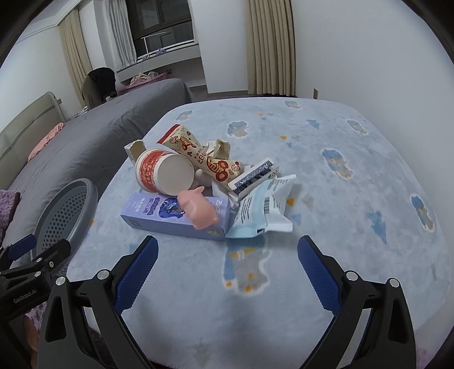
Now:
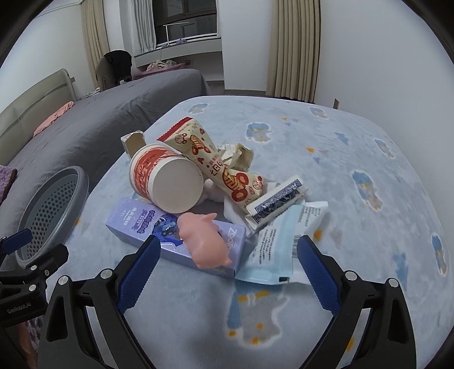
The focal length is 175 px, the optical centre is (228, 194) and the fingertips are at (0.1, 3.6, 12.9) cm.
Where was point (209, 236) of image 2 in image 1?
[200, 201]
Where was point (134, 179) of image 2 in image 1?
[140, 176]
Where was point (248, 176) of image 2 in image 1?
[228, 162]
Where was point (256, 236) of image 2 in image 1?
[238, 206]
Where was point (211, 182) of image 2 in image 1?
[200, 171]
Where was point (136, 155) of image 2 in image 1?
[140, 158]
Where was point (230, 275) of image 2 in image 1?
[221, 236]
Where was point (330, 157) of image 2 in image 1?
[301, 141]
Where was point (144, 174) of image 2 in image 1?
[149, 170]
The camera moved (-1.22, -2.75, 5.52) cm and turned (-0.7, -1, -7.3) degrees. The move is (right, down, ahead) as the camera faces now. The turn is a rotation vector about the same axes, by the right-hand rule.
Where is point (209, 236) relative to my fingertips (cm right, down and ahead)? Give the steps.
Match in image 1: (200, 201)
Lens distortion: small
With the camera's turn undone = (200, 201) rotated by (0.7, 1, 7.3) degrees = (203, 195)
Disparity in y = 195 - 236 = -41 px
Pixels from centre = 195 - 194 = 1 px
Depth = (focal length × move down - pixels from centre × move ahead) / disparity = (175 × (-2.75) - 1 × 5.52) / (-41) = (-481.25 - 5.52) / (-41) = -486.77 / (-41) = 11.9 cm
Right of the camera = (x - centre x) × depth / focal length = (209 - 228) × 11.9 / 175 = -1.3 cm
Down from the camera = (y - centre y) × depth / focal length = (236 - 194) × 11.9 / 175 = 2.9 cm
From the fingertips = (right, down, depth) - fingertips = (-1.3, 2.9, 11.9) - (0.1, 3.6, 12.9) = (-1.4, -0.7, -1.0) cm
Between the fingers? yes
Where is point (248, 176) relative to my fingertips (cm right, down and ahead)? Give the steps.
Match in image 1: (228, 162)
Lens distortion: small
With the camera's turn undone = (228, 162) rotated by (0.7, 1, 7.3) degrees = (235, 160)
Disparity in y = 160 - 176 = -16 px
Pixels from centre = 160 - 194 = -34 px
Depth = (focal length × move down - pixels from centre × move ahead) / disparity = (175 × (-2.75) - (-34) × 5.52) / (-16) = (-481.25 - (-187.68)) / (-16) = -293.57 / (-16) = 18.3 cm
Right of the camera = (x - centre x) × depth / focal length = (248 - 228) × 18.3 / 175 = 2.1 cm
Down from the camera = (y - centre y) × depth / focal length = (176 - 194) × 18.3 / 175 = -1.9 cm
From the fingertips = (right, down, depth) - fingertips = (2.1, -1.9, 18.3) - (0.1, 3.6, 12.9) = (2.0, -5.5, 5.4) cm
Between the fingers? no
